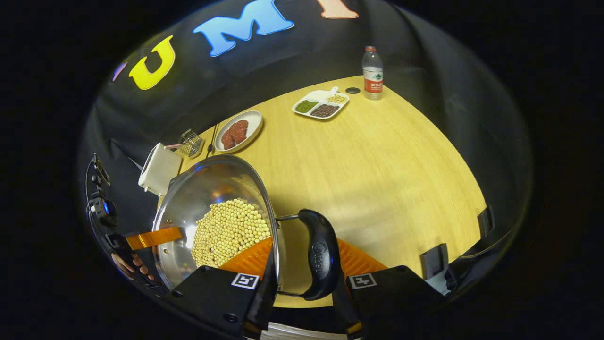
Query: Compute the norm of the vector from the spot at pixel (263, 71) to the spot at pixel (387, 130). Measure in centimeters. Leave out the unit.
Result: 53.2
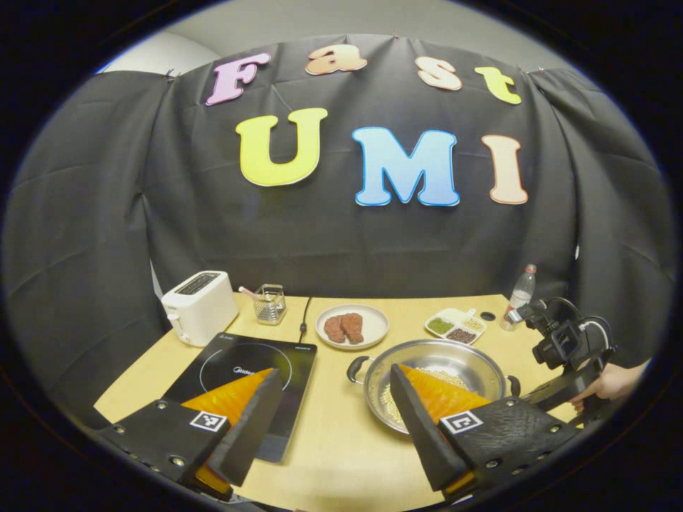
Query: Compute the norm of the vector from the spot at pixel (476, 377) to the spot at pixel (299, 247). Measure in centimeters. Leave out the unit.
Result: 74.6
